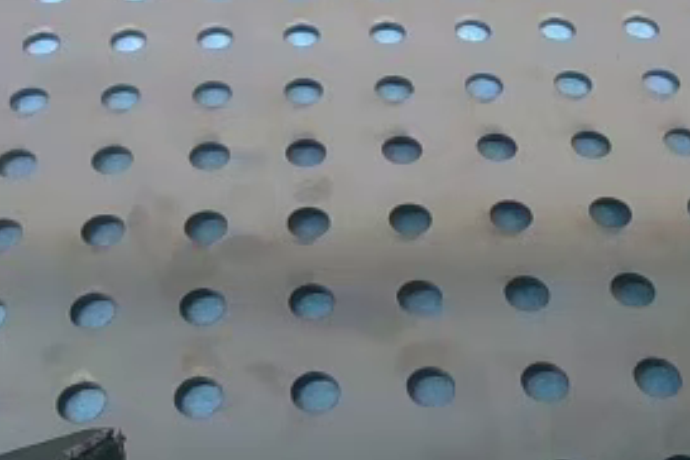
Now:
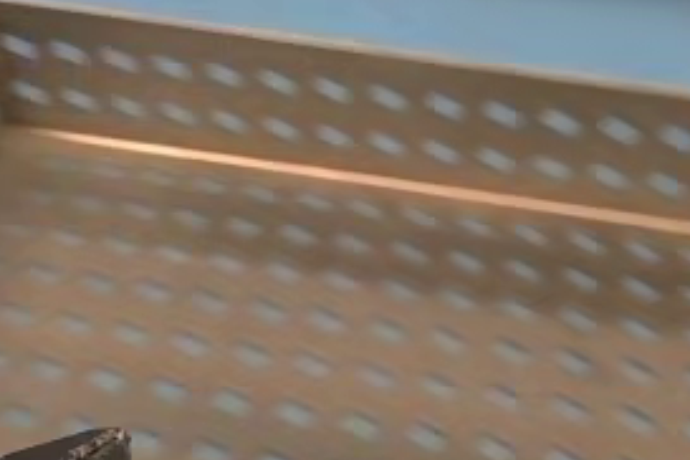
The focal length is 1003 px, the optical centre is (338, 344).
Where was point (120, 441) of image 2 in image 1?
on the gripper
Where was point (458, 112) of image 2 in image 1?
out of view
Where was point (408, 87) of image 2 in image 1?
out of view
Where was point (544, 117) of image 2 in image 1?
out of view
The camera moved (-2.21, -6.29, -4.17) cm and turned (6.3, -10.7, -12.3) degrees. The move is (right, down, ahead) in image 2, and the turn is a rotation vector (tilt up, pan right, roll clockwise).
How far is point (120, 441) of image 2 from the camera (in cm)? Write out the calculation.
Match in image 1: it moves with the camera, so can't triangulate
Estimated depth ~ 10.2 cm
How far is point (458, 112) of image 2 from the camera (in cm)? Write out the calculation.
Match in image 1: out of view, so can't triangulate
Estimated depth ~ 27.0 cm
